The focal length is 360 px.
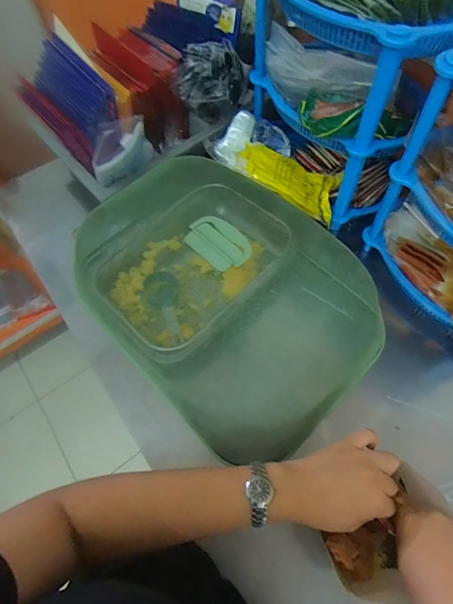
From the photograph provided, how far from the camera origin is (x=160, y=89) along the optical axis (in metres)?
0.630

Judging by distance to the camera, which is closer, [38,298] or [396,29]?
[396,29]

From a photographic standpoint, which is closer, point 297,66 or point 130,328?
point 130,328

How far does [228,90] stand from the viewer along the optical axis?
23.55 inches

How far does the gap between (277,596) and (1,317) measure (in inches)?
50.00

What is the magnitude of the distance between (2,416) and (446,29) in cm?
158.0

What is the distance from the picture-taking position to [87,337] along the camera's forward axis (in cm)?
148.4

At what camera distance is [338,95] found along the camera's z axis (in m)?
0.510

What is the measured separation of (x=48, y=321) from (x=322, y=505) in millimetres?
1279

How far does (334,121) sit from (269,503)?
47.3cm

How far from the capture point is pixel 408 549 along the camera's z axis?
0.310 metres

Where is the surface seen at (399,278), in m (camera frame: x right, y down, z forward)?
(0.275, -0.037, 0.569)

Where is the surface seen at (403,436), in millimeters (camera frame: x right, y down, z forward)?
(243, 185, 493)

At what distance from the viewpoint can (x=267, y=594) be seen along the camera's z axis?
1.358 feet

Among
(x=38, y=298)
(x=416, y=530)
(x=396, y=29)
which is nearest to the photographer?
(x=416, y=530)

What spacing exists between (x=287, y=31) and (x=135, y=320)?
0.483 metres

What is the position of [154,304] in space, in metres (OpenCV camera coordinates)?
(-0.115, 0.004, 0.574)

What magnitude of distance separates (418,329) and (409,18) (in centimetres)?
42.9

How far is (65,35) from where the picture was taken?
23.07 inches

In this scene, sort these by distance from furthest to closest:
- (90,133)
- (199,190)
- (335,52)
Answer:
(199,190) > (90,133) > (335,52)

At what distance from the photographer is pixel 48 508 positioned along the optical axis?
0.975 ft

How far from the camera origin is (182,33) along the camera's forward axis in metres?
0.777

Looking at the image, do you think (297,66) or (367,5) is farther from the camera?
(297,66)
